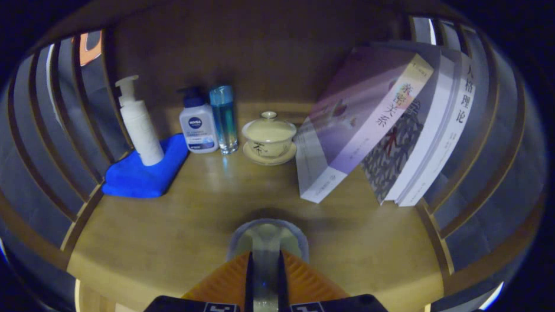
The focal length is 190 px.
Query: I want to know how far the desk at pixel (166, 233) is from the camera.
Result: Approximately 7.4 inches.
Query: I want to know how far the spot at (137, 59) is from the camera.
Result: Approximately 8.9 inches.
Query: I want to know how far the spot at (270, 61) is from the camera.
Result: Approximately 10.5 inches.
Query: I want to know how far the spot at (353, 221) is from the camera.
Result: Approximately 8.4 inches.
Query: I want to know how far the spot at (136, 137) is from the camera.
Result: Approximately 9.9 inches.
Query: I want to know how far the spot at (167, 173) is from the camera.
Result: Approximately 10.5 inches.
